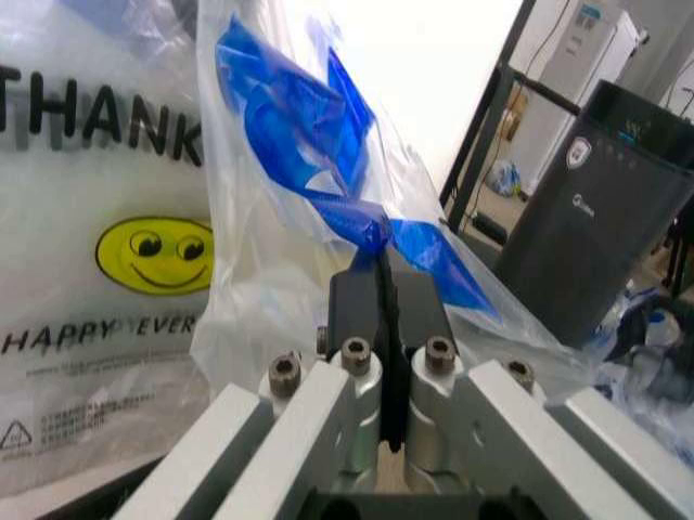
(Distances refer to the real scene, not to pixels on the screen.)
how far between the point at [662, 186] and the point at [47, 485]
87.6cm

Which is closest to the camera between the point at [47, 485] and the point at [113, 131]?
The point at [113, 131]

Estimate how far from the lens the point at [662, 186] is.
58.7cm

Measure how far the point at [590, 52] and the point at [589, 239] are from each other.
227.9cm

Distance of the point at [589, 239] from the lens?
63.3cm

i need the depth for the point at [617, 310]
68.9cm

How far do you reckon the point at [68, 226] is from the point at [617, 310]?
85.7cm

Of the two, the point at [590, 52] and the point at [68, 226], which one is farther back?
The point at [590, 52]

